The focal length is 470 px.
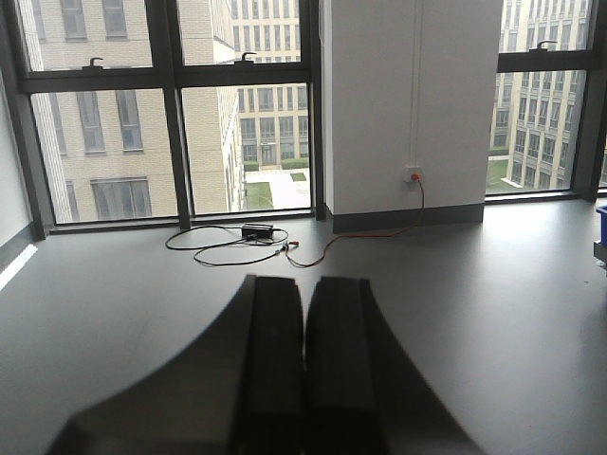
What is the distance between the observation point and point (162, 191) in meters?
2.798

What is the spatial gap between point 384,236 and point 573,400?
1.271m

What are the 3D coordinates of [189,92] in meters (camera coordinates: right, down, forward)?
(-0.645, -0.683, 2.653)

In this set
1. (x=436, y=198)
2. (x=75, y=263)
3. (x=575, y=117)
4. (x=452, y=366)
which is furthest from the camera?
(x=575, y=117)

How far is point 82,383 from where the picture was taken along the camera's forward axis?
4.852 feet

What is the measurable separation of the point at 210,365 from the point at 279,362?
0.043ft

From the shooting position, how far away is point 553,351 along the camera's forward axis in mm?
1543

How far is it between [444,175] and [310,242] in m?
0.818

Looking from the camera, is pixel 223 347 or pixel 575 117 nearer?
pixel 223 347

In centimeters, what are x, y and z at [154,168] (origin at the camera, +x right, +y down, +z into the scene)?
(-87.8, -26.0, 275.7)

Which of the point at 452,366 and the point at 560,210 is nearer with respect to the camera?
the point at 452,366

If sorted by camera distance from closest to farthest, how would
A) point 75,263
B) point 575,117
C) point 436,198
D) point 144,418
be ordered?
point 144,418, point 75,263, point 436,198, point 575,117

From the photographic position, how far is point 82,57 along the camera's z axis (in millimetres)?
2571

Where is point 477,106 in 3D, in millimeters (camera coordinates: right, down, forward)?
(918, -556, 2480)

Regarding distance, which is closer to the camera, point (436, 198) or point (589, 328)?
point (589, 328)

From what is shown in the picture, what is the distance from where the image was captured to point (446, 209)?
262.1cm

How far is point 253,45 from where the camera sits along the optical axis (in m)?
2.612

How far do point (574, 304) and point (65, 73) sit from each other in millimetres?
2680

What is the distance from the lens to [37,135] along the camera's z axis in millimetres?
2643

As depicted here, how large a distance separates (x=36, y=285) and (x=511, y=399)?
1973 millimetres

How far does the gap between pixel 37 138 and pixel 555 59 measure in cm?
298.1

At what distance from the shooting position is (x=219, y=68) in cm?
260.1

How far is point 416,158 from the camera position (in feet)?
8.264
